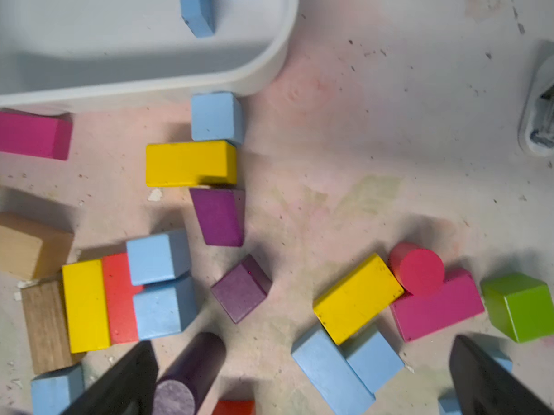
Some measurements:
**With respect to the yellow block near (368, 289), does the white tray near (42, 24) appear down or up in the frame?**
Up

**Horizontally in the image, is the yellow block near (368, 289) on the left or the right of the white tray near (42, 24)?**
Right

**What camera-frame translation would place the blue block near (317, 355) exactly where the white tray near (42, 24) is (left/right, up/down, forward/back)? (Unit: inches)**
Left 9 inches, up 9 inches, forward 1 inch

